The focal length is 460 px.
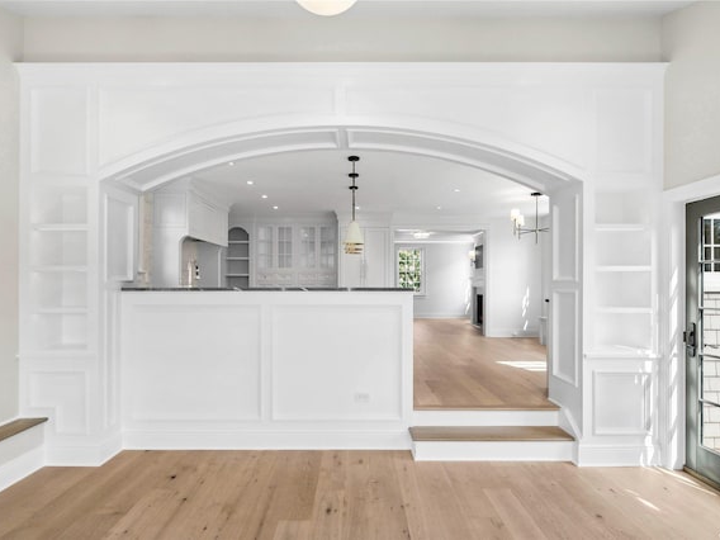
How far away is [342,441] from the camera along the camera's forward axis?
11.7ft

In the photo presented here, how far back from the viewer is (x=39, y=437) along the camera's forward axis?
3228mm

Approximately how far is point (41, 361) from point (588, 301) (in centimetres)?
392

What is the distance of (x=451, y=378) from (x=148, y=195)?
14.0ft

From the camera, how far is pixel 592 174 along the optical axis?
3.31 metres

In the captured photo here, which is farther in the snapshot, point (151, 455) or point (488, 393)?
point (488, 393)

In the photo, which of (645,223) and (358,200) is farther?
(358,200)

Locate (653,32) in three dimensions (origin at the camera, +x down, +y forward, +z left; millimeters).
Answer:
(-1716, 3342, -2119)

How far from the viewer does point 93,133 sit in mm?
3310

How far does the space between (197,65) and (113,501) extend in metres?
2.88

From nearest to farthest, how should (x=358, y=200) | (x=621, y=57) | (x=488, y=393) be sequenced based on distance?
(x=621, y=57), (x=488, y=393), (x=358, y=200)

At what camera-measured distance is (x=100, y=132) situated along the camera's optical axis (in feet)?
10.9

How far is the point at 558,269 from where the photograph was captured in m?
3.69

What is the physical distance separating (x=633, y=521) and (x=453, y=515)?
978mm

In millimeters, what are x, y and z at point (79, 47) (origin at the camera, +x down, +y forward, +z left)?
(-1606, 3331, 2027)

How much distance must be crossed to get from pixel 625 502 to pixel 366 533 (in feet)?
5.18

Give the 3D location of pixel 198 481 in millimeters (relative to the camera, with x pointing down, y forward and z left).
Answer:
(1373, 3001, 1051)

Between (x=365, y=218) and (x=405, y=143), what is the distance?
5.97m

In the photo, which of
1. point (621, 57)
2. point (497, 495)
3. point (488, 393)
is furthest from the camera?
point (488, 393)

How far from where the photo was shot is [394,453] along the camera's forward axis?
11.5ft

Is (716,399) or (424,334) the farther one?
(424,334)

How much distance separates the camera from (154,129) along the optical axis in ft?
10.9

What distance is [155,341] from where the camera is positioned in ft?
11.8
